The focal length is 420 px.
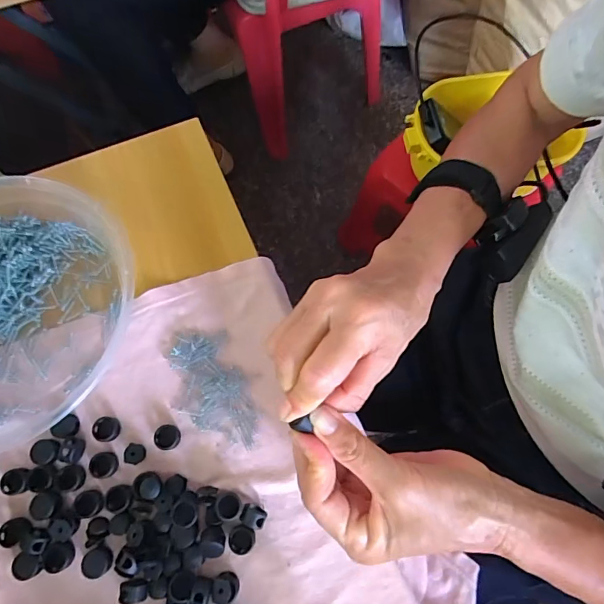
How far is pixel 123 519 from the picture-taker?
0.280 m

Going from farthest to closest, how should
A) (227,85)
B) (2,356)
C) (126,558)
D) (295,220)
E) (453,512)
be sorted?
(227,85) > (295,220) > (2,356) > (126,558) > (453,512)

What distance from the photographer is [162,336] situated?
1.067 ft

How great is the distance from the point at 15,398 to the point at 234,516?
18.2 cm

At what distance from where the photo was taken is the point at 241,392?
310 mm

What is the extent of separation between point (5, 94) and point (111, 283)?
30.42 inches

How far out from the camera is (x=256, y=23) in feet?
2.448

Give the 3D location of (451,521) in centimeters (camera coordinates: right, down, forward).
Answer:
(7.9, 11.7, 22.4)

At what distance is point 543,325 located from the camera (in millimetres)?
311

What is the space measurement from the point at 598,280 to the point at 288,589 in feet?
0.903

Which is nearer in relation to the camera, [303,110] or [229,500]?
[229,500]

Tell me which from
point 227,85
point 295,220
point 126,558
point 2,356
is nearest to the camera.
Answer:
point 126,558

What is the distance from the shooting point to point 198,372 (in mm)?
314

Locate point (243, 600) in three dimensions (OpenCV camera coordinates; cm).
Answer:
(-3.8, 19.2, 27.1)

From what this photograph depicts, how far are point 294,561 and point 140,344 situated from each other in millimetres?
189

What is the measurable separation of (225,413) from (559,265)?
0.816ft

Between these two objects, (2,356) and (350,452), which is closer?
(350,452)

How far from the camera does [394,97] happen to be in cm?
105.9

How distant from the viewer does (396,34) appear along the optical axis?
3.339 ft

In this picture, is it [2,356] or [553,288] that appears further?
[2,356]

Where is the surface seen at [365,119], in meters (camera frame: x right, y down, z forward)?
(0.159, -0.457, 1.053)

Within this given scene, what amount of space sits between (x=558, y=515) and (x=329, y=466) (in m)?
0.139

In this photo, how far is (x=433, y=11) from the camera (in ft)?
2.912
